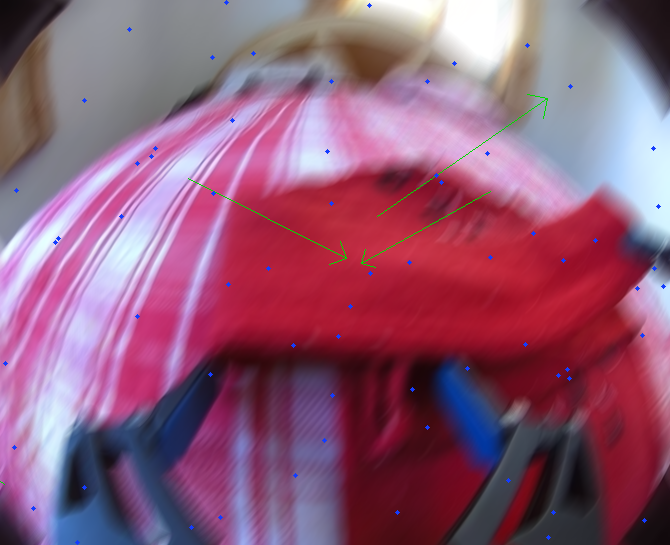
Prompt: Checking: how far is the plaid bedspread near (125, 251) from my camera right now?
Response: I'd estimate 156 millimeters.

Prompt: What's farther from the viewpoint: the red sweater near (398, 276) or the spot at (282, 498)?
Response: The red sweater near (398, 276) is farther.

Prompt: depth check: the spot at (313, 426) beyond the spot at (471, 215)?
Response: No.

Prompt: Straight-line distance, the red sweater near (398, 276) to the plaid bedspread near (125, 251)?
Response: Around 198 millimeters.

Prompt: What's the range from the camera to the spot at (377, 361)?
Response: Approximately 107 millimeters.

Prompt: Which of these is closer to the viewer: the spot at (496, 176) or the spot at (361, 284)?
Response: The spot at (361, 284) is the nearer one.

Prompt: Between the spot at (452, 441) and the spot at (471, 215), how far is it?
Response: Straight line: 202 millimeters.

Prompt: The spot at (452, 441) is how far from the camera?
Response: 88 millimeters, roughly.

